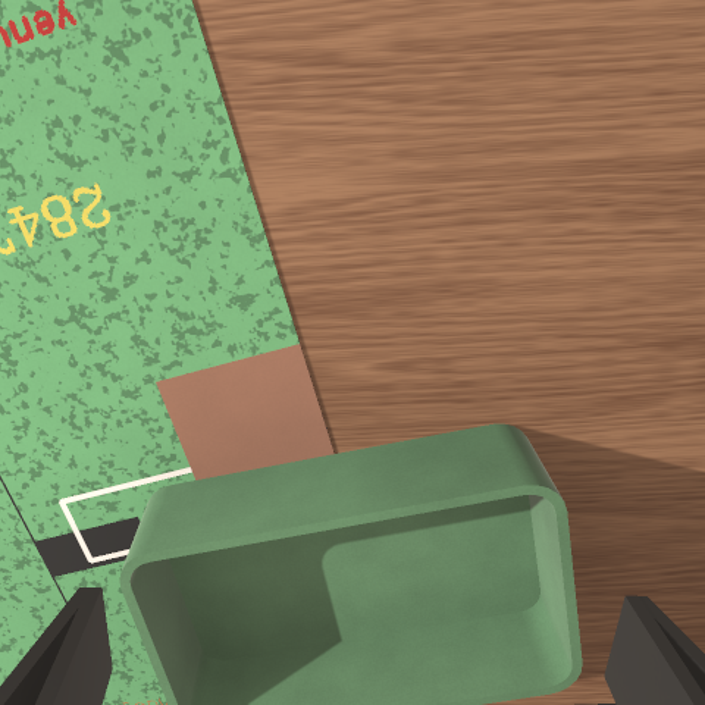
Estimate how much forward motion is left before the fingertips draw level with the tray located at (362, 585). Report lengths in inches. Answer: 4.3 inches.
left or right of the gripper, the tray? Answer: Right.
Please give the horizontal and the vertical move that line up the jaws with point (199, 59). Report lengths in inches. Answer: Left 1.5 inches / up 3.3 inches.
Can you see if point (291, 469) is left of the fingertips? Answer yes or no. Answer: Yes.
How far would my fingertips travel in a straight line to get to point (400, 298), in inches? Answer: 4.7 inches.
If the hand keeps moving straight where it points, how far until the fingertips are level with point (199, 59), in inches? Answer: 4.6 inches.
What advance is still needed to bring the fingertips level with point (291, 469), in inches? Answer: 4.3 inches.
